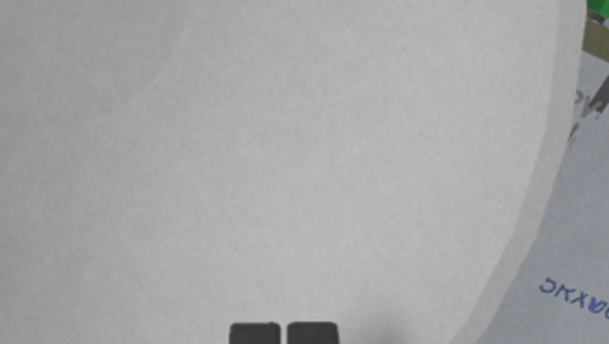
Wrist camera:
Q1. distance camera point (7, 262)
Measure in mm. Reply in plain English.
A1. 166 millimetres from the camera.

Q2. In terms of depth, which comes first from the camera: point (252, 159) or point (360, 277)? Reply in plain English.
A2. Point (360, 277) sits closer.

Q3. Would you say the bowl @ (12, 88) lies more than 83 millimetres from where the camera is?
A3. Yep.

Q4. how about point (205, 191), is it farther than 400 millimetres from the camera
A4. Nope.

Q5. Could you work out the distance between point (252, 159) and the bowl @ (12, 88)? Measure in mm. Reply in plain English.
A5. Looks like 51 millimetres.

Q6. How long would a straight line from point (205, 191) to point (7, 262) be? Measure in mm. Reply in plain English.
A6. Straight line: 44 millimetres.

